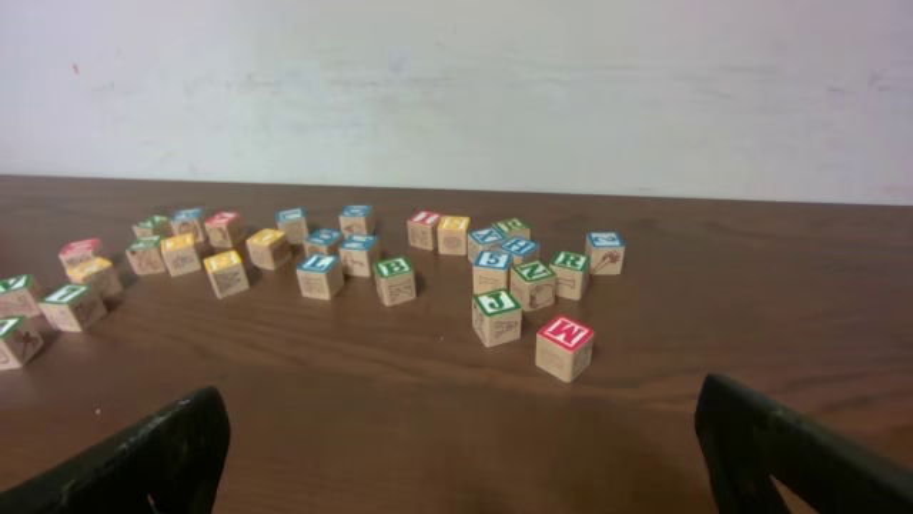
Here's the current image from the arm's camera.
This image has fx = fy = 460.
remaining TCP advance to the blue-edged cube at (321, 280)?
0.293 m along the approach axis.
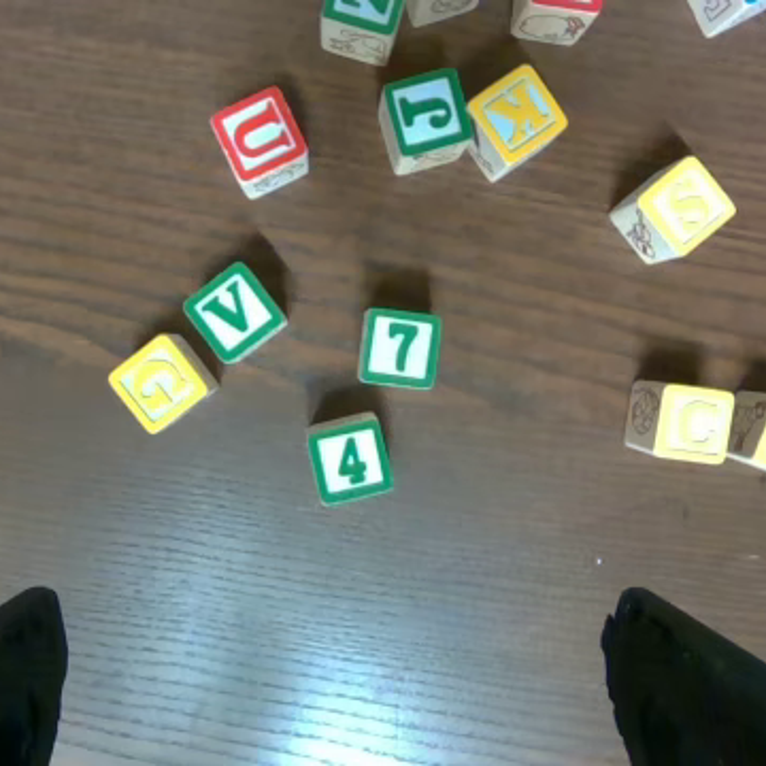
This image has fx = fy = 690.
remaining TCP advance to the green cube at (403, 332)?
0.186 m along the approach axis.
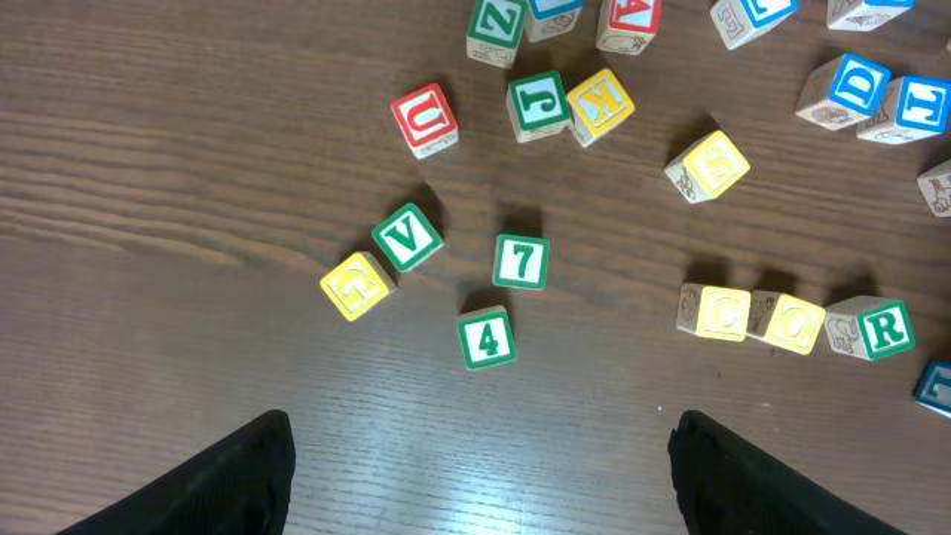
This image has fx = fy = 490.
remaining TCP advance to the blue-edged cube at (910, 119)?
0.222 m along the approach axis.
